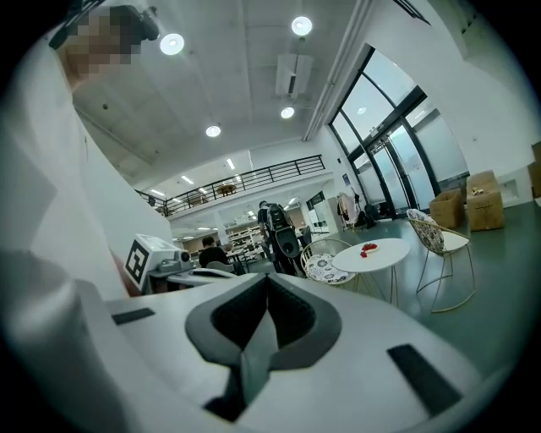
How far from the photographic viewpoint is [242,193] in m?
5.035

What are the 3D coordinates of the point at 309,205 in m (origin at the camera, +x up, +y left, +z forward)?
(0.405, -2.052, 6.342)

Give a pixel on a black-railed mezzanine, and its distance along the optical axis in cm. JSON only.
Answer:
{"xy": [254, 179], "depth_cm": 538.7}

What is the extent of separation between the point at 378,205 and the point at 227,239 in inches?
224.58

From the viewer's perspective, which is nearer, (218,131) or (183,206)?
(218,131)

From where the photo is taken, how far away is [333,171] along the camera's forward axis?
5080 millimetres

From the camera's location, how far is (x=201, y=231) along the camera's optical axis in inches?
221.00

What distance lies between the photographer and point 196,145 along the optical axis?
472.5cm

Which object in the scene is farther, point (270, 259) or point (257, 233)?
point (257, 233)

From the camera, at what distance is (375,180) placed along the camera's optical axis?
3503 mm

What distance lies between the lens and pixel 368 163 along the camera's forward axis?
3565 mm

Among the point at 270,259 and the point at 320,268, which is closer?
the point at 320,268

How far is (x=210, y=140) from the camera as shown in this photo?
4788mm

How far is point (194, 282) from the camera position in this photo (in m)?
0.153

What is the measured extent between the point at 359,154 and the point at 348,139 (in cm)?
78.0

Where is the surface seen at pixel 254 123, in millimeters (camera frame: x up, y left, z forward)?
(3808, 627, 4801)

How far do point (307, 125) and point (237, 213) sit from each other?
5.098 metres

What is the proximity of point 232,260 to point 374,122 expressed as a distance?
5.583 m
